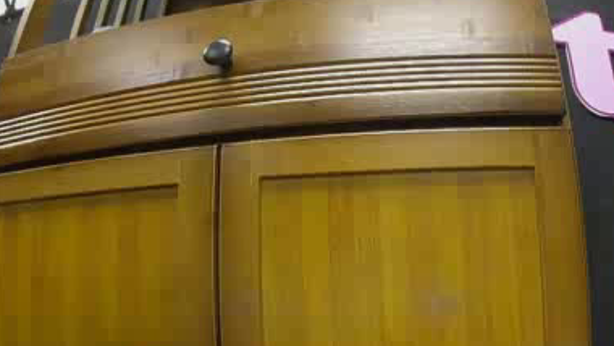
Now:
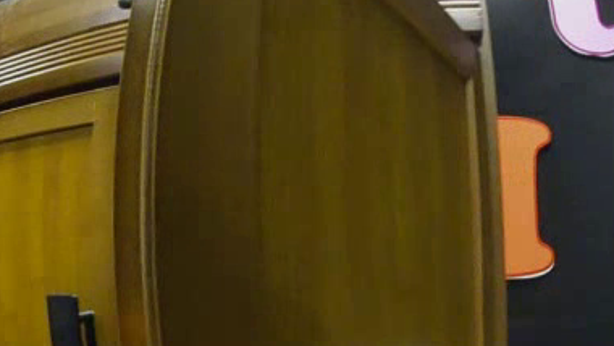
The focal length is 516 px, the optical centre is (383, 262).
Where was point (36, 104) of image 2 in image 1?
[108, 159]
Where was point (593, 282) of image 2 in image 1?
out of view
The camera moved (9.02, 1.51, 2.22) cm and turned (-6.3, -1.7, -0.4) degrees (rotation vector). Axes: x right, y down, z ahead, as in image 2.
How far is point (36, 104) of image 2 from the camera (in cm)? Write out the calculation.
Match in image 1: (108, 159)
Lens distortion: too large to triangulate
Depth ≈ 38.6 cm
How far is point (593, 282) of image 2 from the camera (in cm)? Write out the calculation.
Match in image 1: out of view, so can't triangulate
Depth ≈ 89.7 cm
